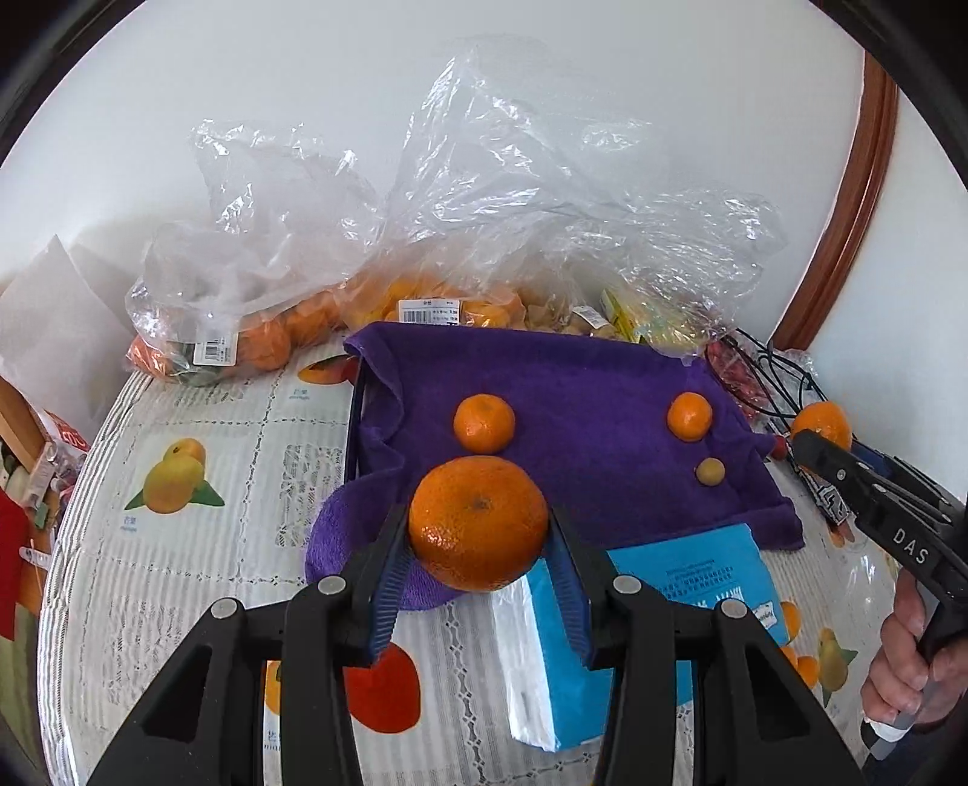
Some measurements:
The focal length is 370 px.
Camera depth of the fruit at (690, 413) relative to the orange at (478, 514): farther.
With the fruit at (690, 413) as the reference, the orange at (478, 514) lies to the left in the picture.
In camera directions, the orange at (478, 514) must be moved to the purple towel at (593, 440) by 9.0 cm to the right, 0.9 cm up and 18.6 cm forward.
